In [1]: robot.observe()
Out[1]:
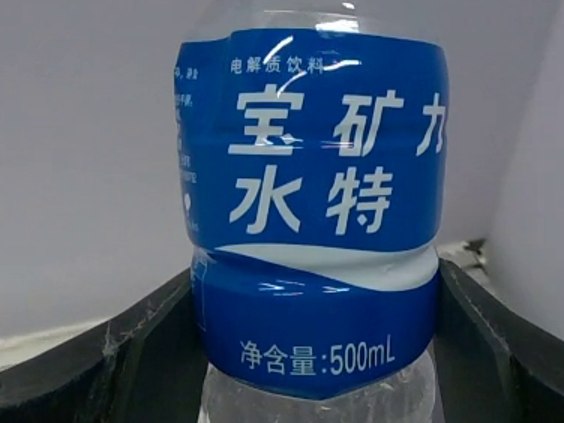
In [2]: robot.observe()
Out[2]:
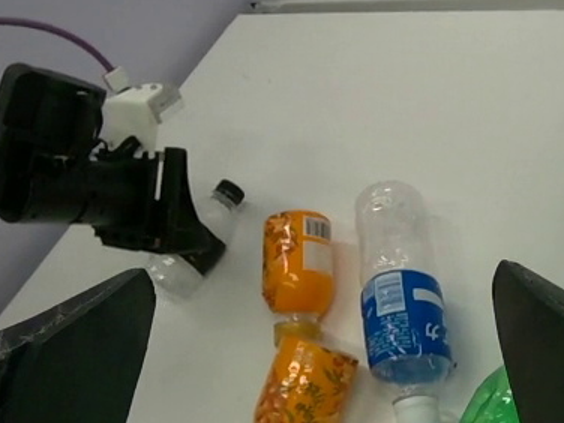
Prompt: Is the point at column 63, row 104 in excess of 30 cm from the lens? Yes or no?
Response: yes

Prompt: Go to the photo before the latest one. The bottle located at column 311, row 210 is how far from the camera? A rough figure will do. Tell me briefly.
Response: Looks like 11 cm.

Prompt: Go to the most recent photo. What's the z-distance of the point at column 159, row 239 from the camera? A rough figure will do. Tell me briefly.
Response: It's 55 cm away.

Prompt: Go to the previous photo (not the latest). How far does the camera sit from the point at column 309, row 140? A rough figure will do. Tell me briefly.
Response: The point at column 309, row 140 sits about 10 cm away.

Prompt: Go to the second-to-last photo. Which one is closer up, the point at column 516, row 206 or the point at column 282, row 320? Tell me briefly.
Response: It's the point at column 282, row 320.

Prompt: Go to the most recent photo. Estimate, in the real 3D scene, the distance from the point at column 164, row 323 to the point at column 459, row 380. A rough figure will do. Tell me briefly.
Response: About 32 cm.

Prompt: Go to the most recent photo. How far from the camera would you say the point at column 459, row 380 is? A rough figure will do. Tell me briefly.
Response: Its depth is about 43 cm.

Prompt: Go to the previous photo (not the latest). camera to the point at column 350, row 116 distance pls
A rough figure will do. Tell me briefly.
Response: Close to 10 cm.

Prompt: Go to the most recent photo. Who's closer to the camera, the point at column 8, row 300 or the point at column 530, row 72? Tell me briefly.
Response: Pretty sure it's the point at column 530, row 72.

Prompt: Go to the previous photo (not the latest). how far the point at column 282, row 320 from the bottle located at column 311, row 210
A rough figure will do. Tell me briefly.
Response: 2 cm

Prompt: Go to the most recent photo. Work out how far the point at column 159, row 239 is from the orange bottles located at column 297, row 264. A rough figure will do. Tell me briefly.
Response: It's about 13 cm.

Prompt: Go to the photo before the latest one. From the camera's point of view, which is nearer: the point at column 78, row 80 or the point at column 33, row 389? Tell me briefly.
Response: The point at column 33, row 389 is in front.

